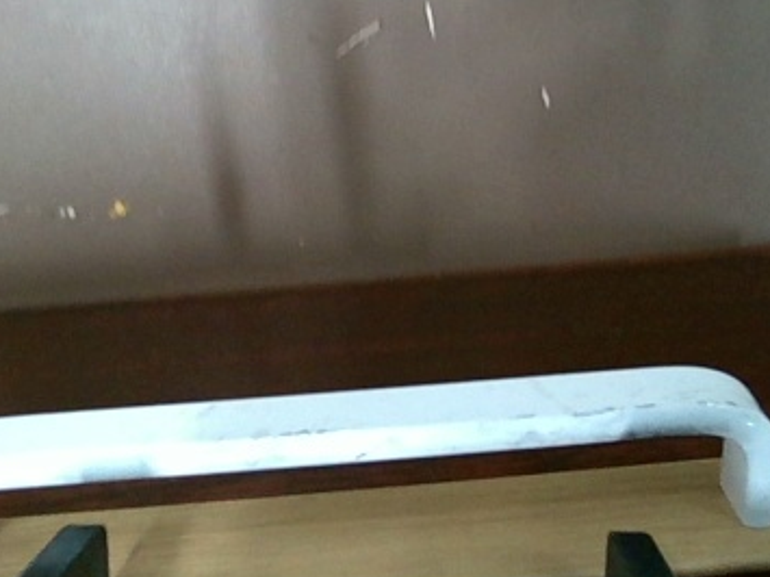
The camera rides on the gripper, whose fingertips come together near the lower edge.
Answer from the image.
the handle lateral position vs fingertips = Left by 6.4 centimetres
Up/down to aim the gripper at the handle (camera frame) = Up
